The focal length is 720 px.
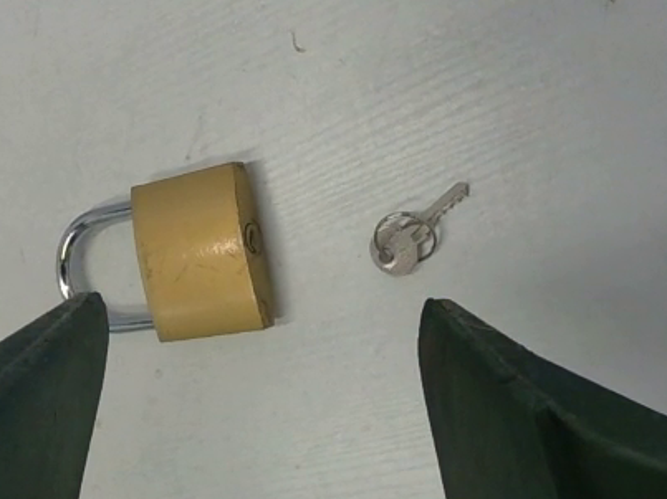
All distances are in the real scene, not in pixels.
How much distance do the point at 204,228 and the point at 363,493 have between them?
121 millimetres

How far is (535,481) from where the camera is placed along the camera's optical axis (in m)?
0.087

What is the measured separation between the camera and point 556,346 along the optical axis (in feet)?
0.848

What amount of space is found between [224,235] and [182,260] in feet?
0.070

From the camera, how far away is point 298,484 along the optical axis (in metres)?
0.296

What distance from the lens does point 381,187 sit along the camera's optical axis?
272 mm

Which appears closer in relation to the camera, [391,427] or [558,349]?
[558,349]

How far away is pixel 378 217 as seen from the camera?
0.274 meters

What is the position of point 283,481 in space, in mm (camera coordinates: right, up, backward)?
(-21, -95, -299)

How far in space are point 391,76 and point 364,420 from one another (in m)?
0.132

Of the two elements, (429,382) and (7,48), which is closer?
(429,382)

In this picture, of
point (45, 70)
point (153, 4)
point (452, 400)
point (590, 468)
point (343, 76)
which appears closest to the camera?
point (590, 468)

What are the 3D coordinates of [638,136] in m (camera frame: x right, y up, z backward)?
(0.100, 0.038, -0.243)

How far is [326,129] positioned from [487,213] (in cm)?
6.8

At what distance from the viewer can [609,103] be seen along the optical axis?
24.4 cm

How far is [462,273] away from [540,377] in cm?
16.6

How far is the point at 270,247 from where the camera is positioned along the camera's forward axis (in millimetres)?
289

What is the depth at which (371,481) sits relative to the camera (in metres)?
0.286

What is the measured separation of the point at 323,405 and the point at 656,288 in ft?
0.421

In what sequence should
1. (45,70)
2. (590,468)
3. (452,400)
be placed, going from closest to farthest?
(590,468)
(452,400)
(45,70)

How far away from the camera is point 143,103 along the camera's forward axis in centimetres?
30.2

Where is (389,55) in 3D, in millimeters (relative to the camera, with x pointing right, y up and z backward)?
(20, 72, -266)

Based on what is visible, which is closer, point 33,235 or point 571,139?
point 571,139
